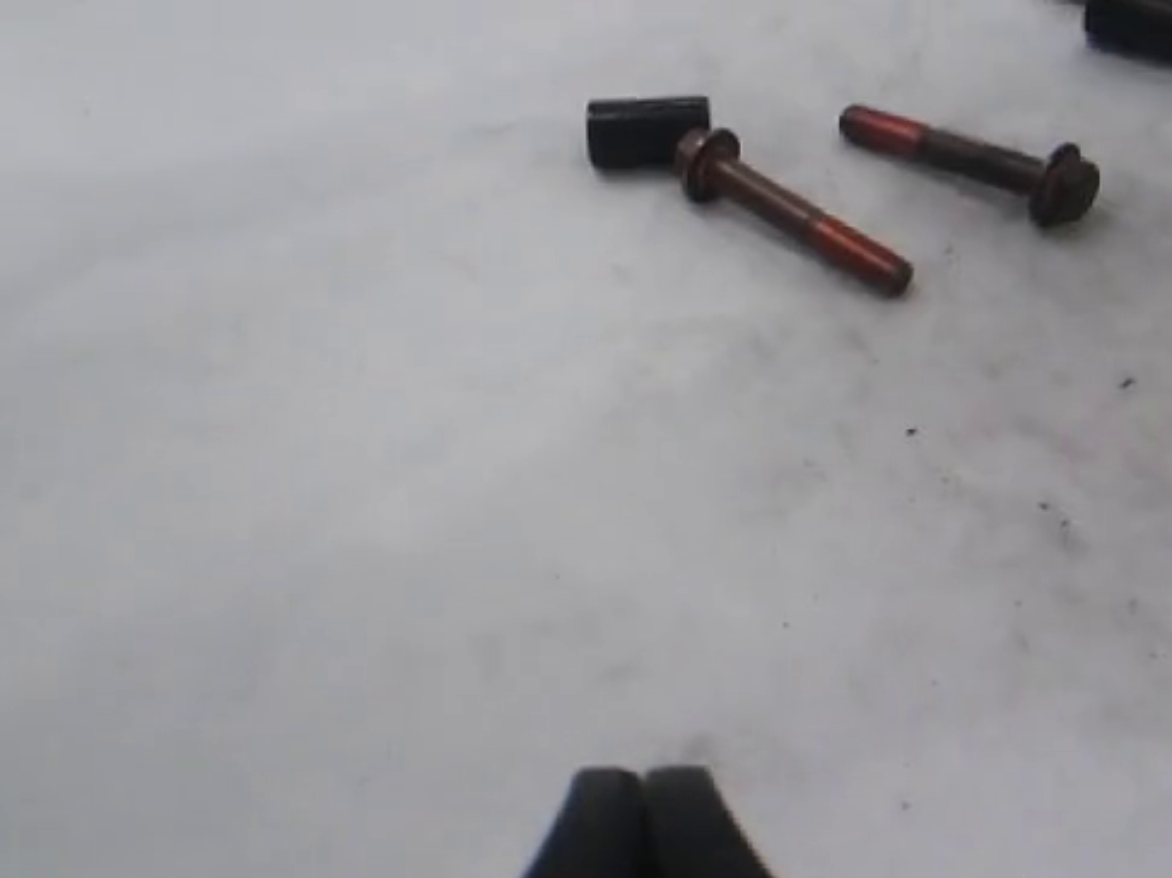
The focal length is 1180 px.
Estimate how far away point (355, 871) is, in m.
0.211
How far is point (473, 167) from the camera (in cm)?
34.4
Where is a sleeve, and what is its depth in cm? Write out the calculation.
Pixel: (649, 133)
Endpoints: (586, 137), (685, 133)
Apparent size = sqrt((685 - 586)**2 + (137 - 133)**2) = 99 px
Actual size ~ 2.8 cm
Distance from the camera = focal length * actual size / apparent size = 1180 * 2.8 / 99 = 33.4 cm
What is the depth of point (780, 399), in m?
0.274
